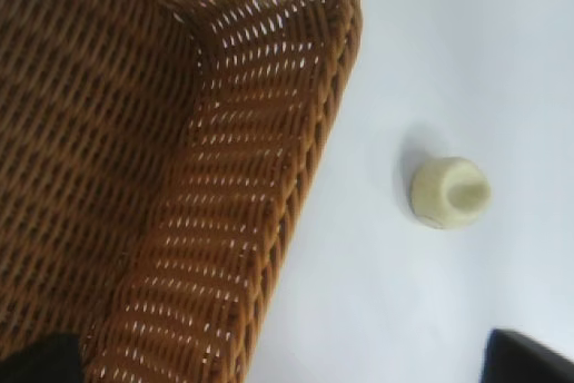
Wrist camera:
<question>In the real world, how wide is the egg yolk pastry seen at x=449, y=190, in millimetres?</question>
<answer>roughly 60 millimetres</answer>
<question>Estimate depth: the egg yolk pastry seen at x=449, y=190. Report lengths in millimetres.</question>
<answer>roughly 417 millimetres</answer>
